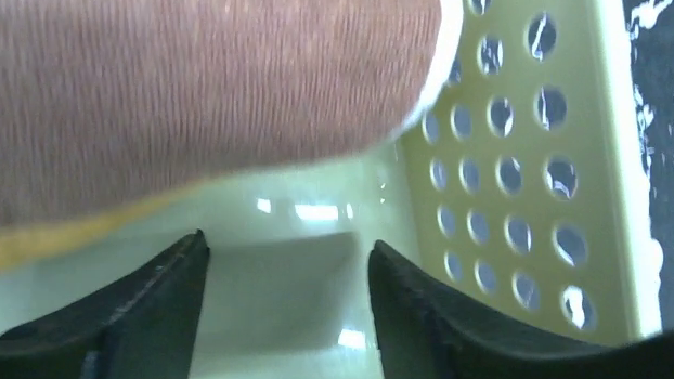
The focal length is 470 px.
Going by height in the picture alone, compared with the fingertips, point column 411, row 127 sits higher.
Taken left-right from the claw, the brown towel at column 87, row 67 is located 38 mm to the left.
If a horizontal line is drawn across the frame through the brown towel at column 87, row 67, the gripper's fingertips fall below it.
